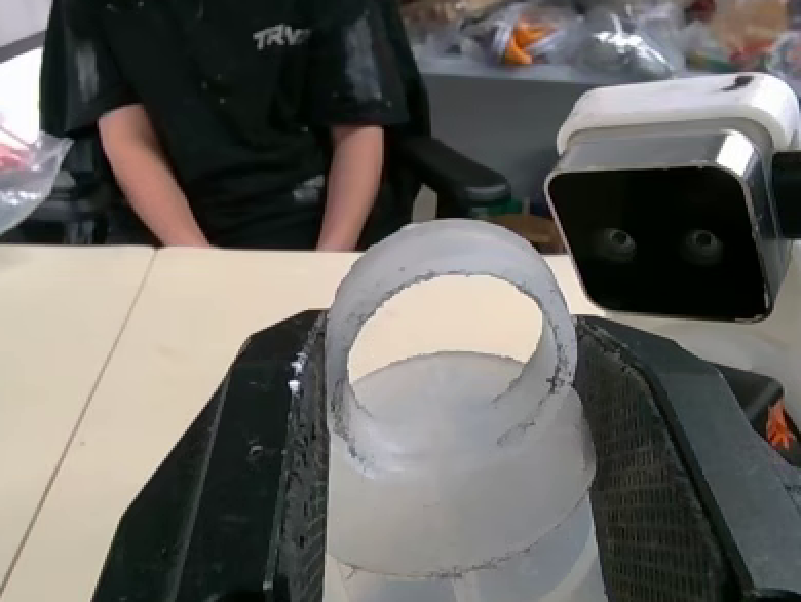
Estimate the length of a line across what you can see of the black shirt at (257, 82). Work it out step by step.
True size ≈ 43.4 cm
Opposite edges: (70, 126), (388, 52)
Apparent size = sqrt((388 - 70)^2 + (126 - 52)^2) = 326 px
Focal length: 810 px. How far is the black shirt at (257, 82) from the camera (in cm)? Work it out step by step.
Depth = focal length * true size / apparent size = 810 * 43.4 / 326 = 107.8 cm
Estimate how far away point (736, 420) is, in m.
0.072
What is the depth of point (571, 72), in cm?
139.2
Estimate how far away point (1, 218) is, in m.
0.585
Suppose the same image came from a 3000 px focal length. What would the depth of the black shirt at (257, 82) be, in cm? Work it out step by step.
Depth = focal length * true size / apparent size = 3000 * 43.4 / 326 = 399.4 cm
